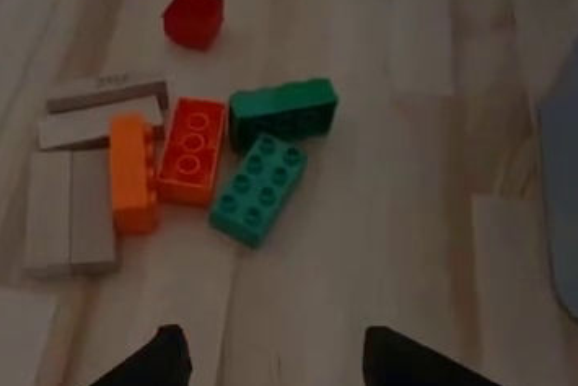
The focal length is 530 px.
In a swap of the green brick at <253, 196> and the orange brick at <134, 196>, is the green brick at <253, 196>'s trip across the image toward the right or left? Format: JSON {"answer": "left"}
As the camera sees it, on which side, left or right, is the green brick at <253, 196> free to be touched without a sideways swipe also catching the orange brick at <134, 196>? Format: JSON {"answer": "right"}
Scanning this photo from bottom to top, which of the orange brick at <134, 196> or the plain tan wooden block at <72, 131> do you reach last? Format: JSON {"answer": "the plain tan wooden block"}
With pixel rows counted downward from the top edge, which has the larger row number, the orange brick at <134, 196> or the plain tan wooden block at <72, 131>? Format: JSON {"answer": "the orange brick"}
